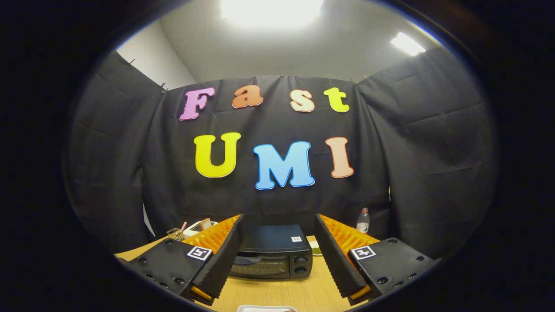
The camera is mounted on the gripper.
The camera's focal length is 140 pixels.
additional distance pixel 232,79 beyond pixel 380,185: 0.148 meters
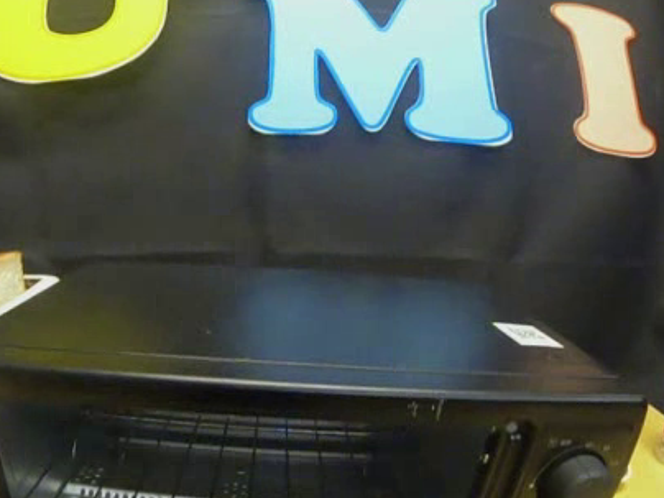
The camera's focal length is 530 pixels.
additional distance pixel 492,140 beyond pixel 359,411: 0.485 meters
